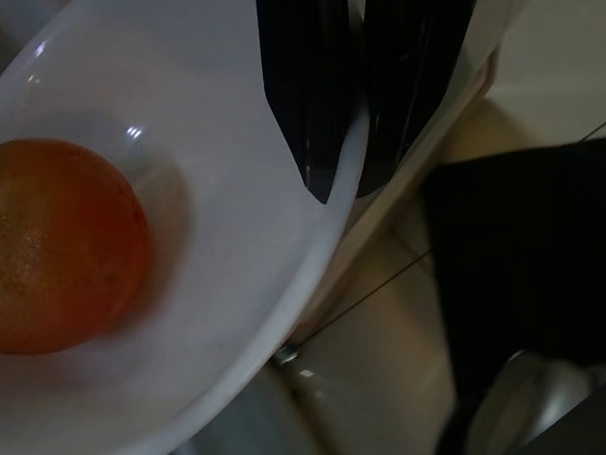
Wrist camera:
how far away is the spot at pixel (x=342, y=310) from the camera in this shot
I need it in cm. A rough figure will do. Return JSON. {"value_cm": 89}
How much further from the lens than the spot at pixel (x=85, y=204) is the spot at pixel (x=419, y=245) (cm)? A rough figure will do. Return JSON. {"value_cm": 77}
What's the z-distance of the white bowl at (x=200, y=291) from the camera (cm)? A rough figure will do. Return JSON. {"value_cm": 13}
